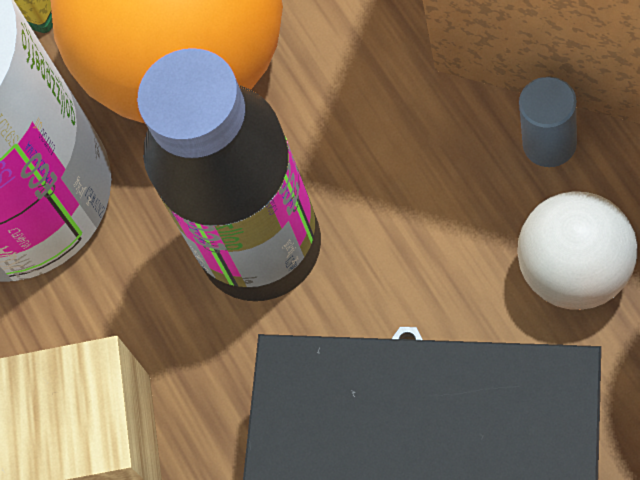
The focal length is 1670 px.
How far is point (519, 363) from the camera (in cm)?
51.9
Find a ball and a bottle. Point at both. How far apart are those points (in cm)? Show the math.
Ball: at (577, 250), depth: about 54.4 cm
Bottle: at (227, 176), depth: about 51.1 cm
Offset in the image plane: about 11.4 cm
Depth offset = 54.4 - 51.1 = 3.3 cm
Total distance = sqrt(offset in the image plane^2 + depth offset^2) = sqrt(11.4^2 + 3.3^2) = 11.9 cm
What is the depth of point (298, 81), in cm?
62.7
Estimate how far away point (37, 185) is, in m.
0.557
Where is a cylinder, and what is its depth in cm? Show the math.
Location: (548, 121)
Edge pixels: (521, 122), (576, 122)
Size in pixels = 576 - 521 = 55 px
Physical size: about 1.9 cm
Depth = focal length * physical size / size in pixels = 1670 * 1.9 / 55 = 57.7 cm
